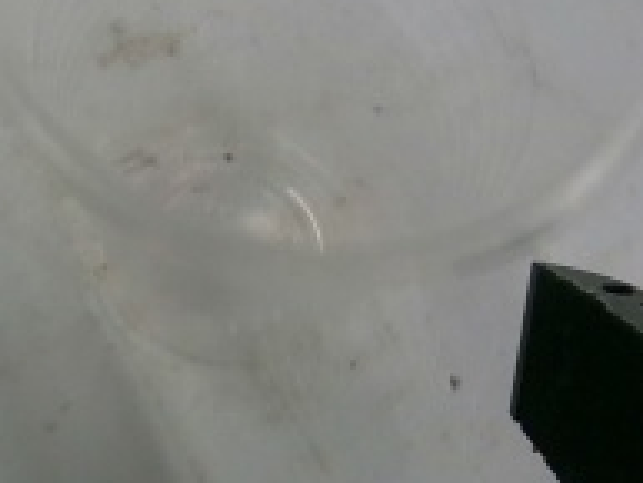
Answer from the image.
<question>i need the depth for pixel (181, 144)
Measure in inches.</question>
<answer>About 6.4 inches from the camera.</answer>
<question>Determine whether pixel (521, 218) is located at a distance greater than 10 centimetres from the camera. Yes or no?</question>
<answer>Yes.</answer>
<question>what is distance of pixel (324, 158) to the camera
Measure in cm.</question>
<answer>Close to 17.0 centimetres.</answer>
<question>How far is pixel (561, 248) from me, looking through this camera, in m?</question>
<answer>I'd say 0.176 metres.</answer>
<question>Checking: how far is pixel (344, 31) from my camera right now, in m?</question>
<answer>Roughly 0.184 metres from the viewpoint.</answer>
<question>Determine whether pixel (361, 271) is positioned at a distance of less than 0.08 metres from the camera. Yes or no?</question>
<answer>No.</answer>
